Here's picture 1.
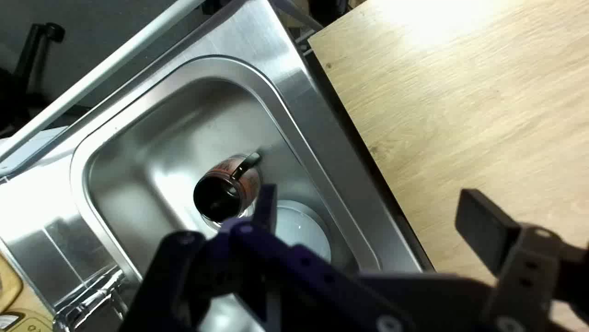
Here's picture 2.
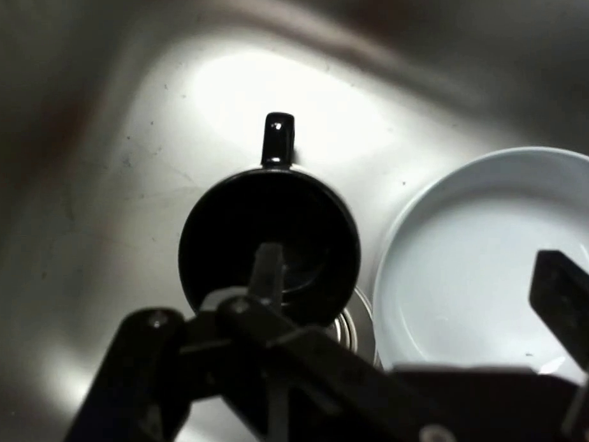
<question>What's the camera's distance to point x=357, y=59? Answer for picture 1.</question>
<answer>40.9 centimeters</answer>
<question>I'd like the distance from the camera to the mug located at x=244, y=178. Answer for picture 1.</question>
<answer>57.1 centimeters</answer>
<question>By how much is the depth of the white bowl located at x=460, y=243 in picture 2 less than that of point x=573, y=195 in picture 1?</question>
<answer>8.5 centimeters</answer>
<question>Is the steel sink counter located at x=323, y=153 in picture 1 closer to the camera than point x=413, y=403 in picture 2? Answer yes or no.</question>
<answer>no</answer>
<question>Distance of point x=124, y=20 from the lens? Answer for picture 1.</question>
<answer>162.8 centimeters</answer>
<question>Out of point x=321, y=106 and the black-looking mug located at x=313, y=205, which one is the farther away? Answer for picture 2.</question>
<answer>point x=321, y=106</answer>
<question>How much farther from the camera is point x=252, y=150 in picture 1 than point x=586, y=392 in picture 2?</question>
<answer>54.7 centimeters</answer>
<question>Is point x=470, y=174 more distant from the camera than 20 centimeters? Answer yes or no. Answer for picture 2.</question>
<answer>yes</answer>
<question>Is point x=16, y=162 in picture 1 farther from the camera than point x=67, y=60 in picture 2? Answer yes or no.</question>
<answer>yes</answer>
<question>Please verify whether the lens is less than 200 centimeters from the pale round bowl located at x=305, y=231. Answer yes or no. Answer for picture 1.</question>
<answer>yes</answer>
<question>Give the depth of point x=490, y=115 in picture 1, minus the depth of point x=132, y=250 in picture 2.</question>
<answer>7.6 centimeters</answer>
